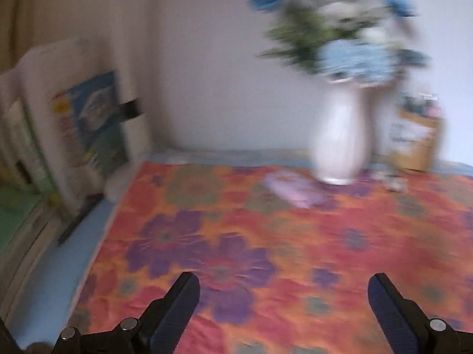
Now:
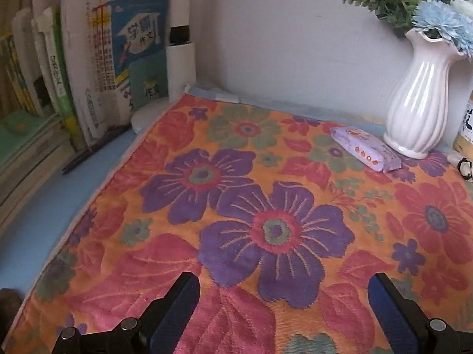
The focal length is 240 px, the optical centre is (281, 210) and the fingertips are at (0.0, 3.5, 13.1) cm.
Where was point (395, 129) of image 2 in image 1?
[320, 165]
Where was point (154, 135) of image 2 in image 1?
[127, 206]
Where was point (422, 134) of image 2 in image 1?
[345, 163]
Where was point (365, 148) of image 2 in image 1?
[290, 190]
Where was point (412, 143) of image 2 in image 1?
[337, 173]
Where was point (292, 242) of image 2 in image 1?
[233, 281]
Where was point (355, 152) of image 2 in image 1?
[282, 195]
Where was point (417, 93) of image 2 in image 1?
[334, 130]
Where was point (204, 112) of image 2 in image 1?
[162, 177]
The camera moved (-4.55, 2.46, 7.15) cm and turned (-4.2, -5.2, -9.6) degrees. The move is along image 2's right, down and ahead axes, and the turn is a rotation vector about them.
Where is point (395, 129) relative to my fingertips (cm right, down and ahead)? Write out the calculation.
Match in image 1: (320, 165)
Lens distortion: too large to triangulate
Estimated depth ≈ 27.8 cm
Right of the camera ≈ 15.1 cm
Down from the camera ≈ -10.6 cm
From the fingertips = (right, down, depth) − fingertips = (15.1, -10.6, 27.8) − (0.0, 3.5, 13.1) = (15.1, -14.1, 14.7) cm
Between the fingers? no
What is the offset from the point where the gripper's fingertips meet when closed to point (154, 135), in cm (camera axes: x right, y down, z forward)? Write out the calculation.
Match in image 1: (127, 206)
Lens distortion: too large to triangulate
Estimated depth ≈ 24.6 cm
Right of the camera ≈ -15.0 cm
Down from the camera ≈ -8.8 cm
From the fingertips = (right, down, depth) − fingertips = (-15.0, -8.8, 24.6) − (0.0, 3.5, 13.1) = (-15.0, -12.3, 11.5) cm
Between the fingers? no
